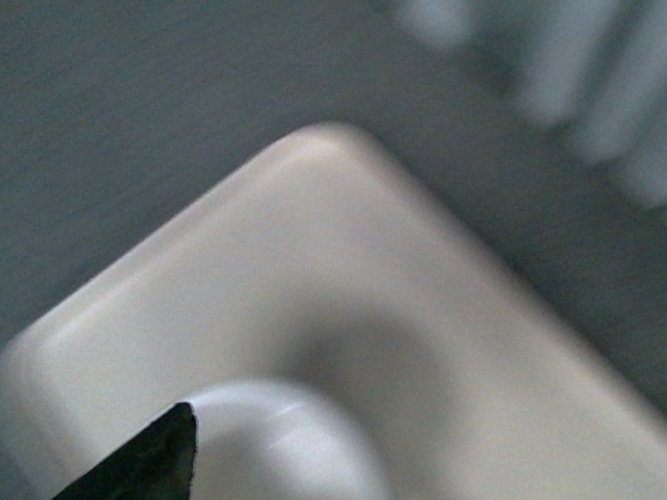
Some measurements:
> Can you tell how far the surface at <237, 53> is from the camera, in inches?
That's 15.4 in.
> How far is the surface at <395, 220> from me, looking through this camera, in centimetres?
32.4 cm.
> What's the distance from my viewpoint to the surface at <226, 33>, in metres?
It's 0.400 m away.
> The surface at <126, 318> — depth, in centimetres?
I'd estimate 30.6 cm.
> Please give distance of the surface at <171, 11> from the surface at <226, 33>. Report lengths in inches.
I get 1.7 in.
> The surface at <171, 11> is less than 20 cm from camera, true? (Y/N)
N
